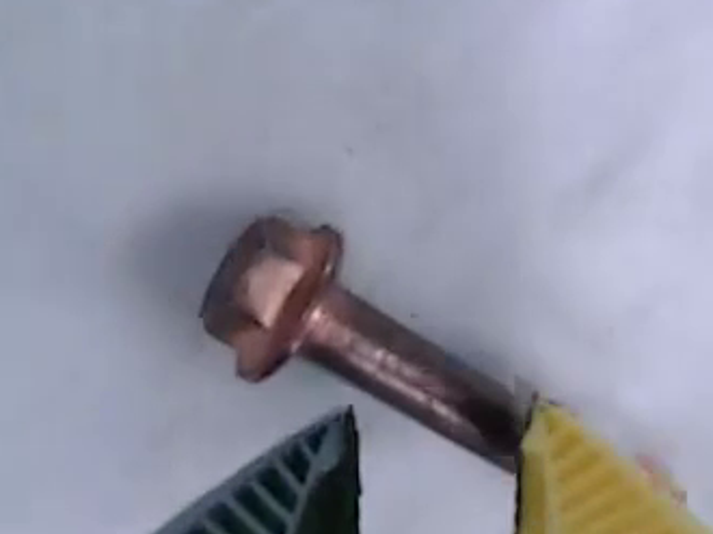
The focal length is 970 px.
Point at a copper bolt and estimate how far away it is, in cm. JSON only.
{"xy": [346, 336], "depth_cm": 13.6}
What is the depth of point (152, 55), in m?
0.124
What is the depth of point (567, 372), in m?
0.149
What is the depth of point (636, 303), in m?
0.146
